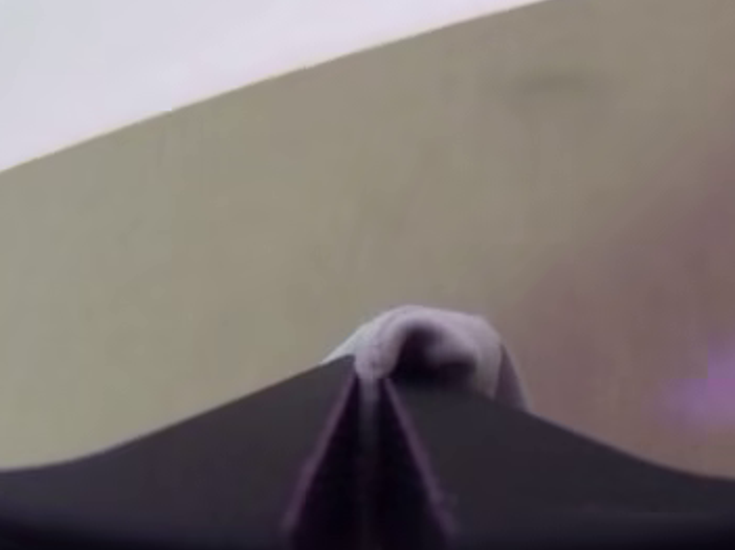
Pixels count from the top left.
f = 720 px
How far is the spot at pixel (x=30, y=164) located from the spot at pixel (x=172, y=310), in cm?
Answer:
roughly 14.0 cm
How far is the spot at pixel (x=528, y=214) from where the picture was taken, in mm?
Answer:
roughly 197 mm
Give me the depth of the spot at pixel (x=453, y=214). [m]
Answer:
roughly 0.208 m
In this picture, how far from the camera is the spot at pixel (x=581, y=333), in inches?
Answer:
roughly 6.9 in
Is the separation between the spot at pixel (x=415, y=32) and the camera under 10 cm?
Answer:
nope
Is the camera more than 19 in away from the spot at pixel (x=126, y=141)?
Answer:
nope
